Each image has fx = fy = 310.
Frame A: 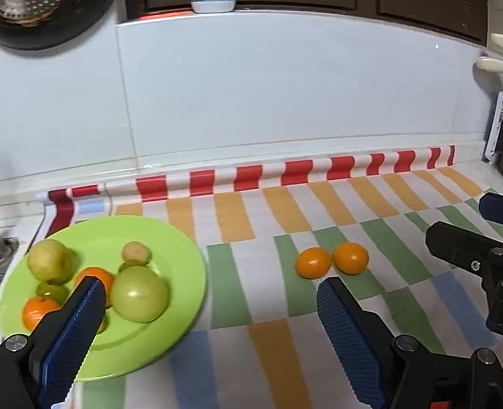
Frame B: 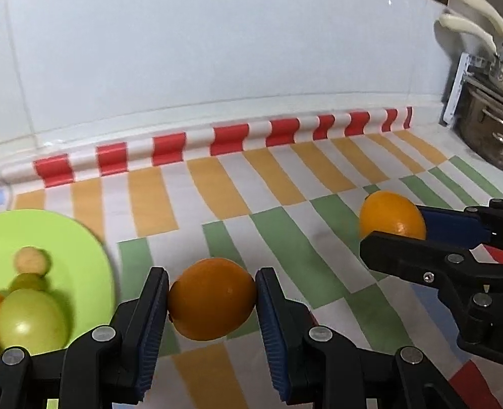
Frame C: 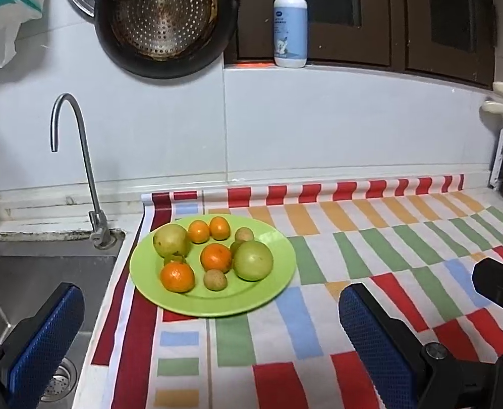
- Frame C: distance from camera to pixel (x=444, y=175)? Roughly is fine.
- Measured from the camera, pixel (x=444, y=175) is 63cm away.
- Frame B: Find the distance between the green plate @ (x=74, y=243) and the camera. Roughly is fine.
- The green plate @ (x=74, y=243) sits 23cm from the camera.
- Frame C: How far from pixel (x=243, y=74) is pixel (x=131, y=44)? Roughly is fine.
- From pixel (x=131, y=44) to pixel (x=243, y=74) it is 19cm.
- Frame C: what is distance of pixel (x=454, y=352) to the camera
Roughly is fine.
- From the lens, pixel (x=454, y=352) is about 26cm away.
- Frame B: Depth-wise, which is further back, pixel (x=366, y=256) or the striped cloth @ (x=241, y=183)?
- Of pixel (x=366, y=256) and the striped cloth @ (x=241, y=183), the camera is farther from the striped cloth @ (x=241, y=183).
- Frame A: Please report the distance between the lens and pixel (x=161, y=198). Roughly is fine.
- Pixel (x=161, y=198) is at a depth of 43cm.
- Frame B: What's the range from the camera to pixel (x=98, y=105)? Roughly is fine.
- The scene depth at pixel (x=98, y=105) is 30cm.
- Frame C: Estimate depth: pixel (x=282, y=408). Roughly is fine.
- The camera is separated from pixel (x=282, y=408) by 23cm.
